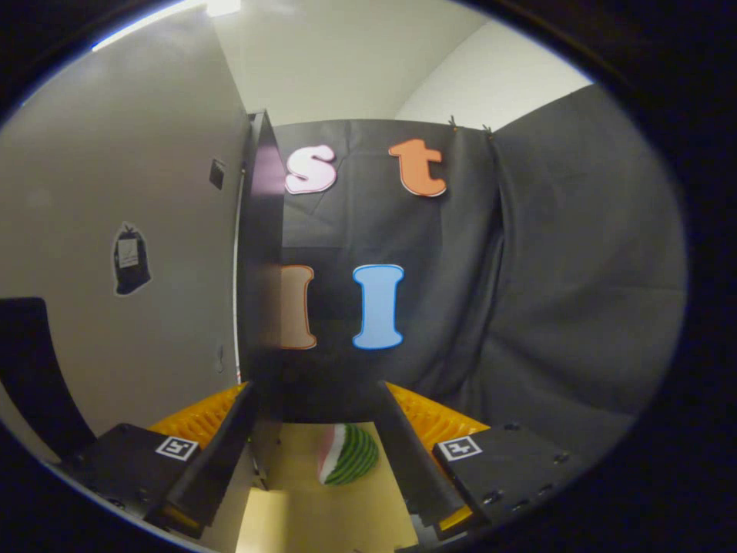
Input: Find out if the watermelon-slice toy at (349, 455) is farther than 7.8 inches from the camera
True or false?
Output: true
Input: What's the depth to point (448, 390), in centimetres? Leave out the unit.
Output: 83.6
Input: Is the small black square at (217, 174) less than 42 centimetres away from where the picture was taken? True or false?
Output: true
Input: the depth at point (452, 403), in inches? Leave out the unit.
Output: 33.2
